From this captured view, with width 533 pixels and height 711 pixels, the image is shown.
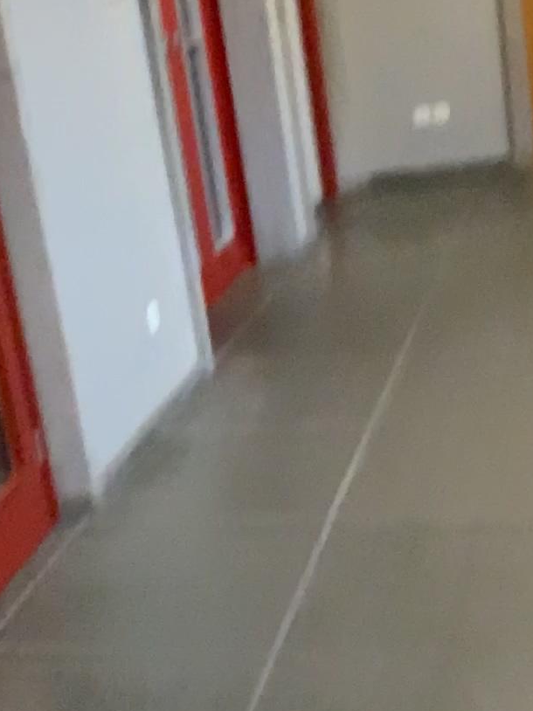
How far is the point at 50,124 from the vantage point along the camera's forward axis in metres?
3.70

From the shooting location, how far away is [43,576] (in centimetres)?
330

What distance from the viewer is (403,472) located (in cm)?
361

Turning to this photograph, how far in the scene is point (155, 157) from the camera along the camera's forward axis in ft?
14.8

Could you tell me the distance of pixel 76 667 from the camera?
288cm

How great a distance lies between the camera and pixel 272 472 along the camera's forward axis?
373 cm

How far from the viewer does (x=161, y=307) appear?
4.44 m
